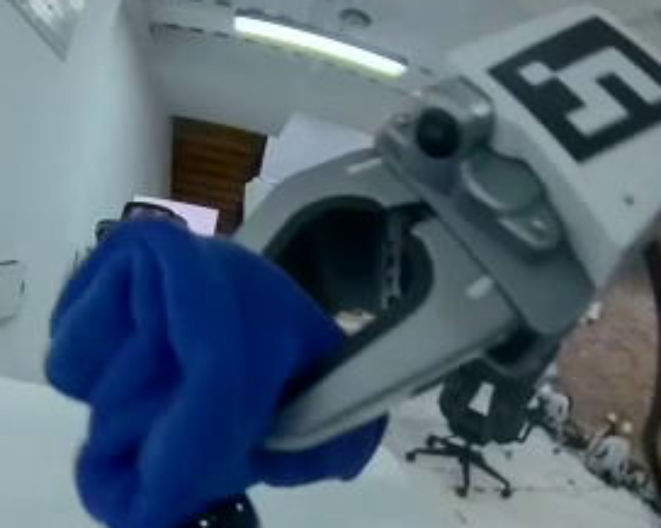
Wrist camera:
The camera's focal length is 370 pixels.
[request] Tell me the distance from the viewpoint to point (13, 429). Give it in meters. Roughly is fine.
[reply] about 0.24 meters
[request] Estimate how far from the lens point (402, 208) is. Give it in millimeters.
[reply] about 159 millimeters
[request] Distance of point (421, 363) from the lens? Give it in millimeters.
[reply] about 125 millimeters
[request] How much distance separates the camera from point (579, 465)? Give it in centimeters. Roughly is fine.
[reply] about 270 centimeters
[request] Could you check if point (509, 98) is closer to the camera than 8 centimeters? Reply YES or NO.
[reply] NO
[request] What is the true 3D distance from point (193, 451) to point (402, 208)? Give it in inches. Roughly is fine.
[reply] about 5 inches
